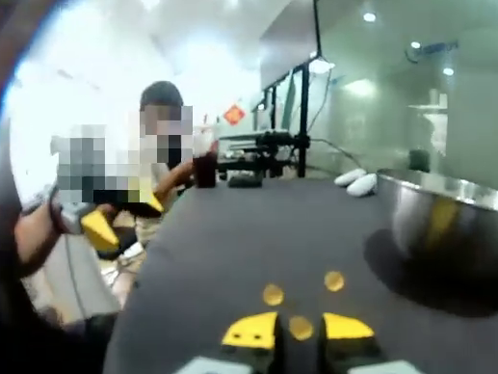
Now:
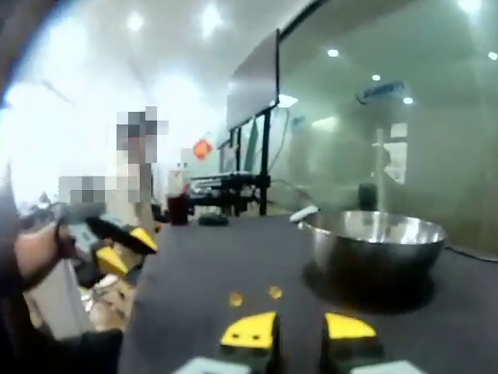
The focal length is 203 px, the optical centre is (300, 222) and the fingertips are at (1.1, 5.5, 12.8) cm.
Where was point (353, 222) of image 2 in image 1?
[434, 185]
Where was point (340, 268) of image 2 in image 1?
[426, 240]
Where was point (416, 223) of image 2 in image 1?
out of view
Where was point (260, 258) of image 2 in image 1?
[304, 227]
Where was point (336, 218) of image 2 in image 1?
[416, 177]
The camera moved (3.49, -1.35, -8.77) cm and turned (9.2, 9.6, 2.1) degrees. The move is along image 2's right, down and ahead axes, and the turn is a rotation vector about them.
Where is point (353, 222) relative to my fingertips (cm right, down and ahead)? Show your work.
Same point in image 1: (434, 185)
Lens distortion: too large to triangulate
Depth ≈ 34.7 cm
Right of the camera ≈ 9.3 cm
Down from the camera ≈ 0.0 cm
From the fingertips = (right, down, depth) − fingertips = (9.3, 0.0, 34.7) − (1.1, 5.5, 12.8) = (8.2, -5.5, 21.9) cm
Is that point where the fingertips would close? no
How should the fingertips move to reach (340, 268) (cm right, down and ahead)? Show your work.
Same point in image 1: (426, 240)
Lens distortion: too large to triangulate
Depth ≈ 21.4 cm
Right of the camera ≈ 4.4 cm
Down from the camera ≈ 5.1 cm
From the fingertips = (right, down, depth) − fingertips = (4.4, 5.1, 21.4) − (1.1, 5.5, 12.8) = (3.3, -0.4, 8.6) cm
Is that point where the fingertips would close? no
